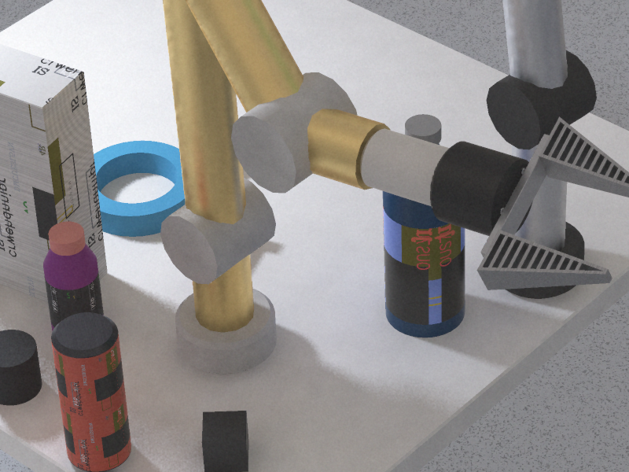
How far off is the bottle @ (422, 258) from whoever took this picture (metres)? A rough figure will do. 2.1 m
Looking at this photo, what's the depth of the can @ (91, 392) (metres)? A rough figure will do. 2.0 m
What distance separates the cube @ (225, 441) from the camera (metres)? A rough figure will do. 2.0 m
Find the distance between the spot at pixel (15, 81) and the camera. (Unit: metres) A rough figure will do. 2.1 m
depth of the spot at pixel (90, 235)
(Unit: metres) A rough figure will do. 2.2 m
